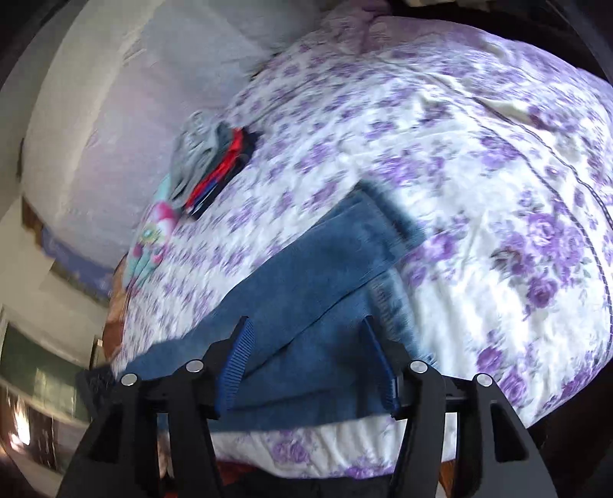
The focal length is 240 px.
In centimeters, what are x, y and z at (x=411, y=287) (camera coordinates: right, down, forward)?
(6.8, 1.7, 14.4)

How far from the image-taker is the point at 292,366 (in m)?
0.152

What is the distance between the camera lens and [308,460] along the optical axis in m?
0.141

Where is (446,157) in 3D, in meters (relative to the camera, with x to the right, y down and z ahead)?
(0.123, -0.092, 0.168)

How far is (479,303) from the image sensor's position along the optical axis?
0.108 m

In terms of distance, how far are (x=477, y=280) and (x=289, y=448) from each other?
0.191 m

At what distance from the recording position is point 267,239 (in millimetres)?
305

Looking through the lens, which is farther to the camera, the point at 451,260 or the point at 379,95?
the point at 379,95

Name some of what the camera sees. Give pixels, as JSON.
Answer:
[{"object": "layered jeans", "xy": [306, 276]}]

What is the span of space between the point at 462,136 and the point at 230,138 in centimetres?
54.5

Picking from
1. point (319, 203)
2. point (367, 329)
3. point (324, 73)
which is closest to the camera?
point (367, 329)

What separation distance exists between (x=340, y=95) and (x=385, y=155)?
27.7 cm

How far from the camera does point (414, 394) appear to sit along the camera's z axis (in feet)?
0.210

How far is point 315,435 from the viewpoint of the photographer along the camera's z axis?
5.67 inches

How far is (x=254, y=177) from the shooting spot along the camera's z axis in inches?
18.34

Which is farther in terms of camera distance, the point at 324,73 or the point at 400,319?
the point at 324,73

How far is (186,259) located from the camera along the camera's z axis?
52.3cm

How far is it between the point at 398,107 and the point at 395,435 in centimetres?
34.9
